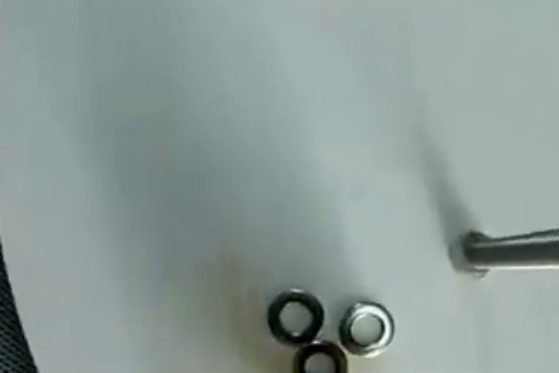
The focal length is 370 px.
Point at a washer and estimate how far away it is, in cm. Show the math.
Pixel: (357, 312)
Opposite edges: (346, 349), (385, 310)
Size in the image = √((385 - 346)² + (349 - 310)²) = 55 px
True size ≈ 1.9 cm
Depth = focal length × true size / size in the image = 370 × 1.9 / 55 = 12.8 cm
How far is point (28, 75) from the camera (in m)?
0.132
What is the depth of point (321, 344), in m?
0.118
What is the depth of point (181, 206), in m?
0.125
